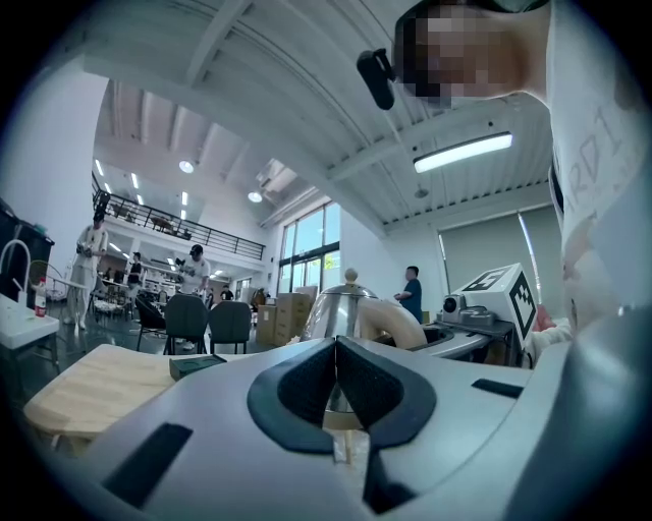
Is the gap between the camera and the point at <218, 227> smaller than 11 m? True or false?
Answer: true
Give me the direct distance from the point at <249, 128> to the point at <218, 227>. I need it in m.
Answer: about 5.67 m
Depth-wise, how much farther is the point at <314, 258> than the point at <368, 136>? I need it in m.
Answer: about 3.60 m
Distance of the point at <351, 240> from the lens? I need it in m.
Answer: about 4.14 m
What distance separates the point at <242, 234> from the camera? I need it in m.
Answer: about 6.06 m
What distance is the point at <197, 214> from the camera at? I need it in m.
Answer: about 4.89 m
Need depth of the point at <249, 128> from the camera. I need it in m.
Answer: about 1.12 m
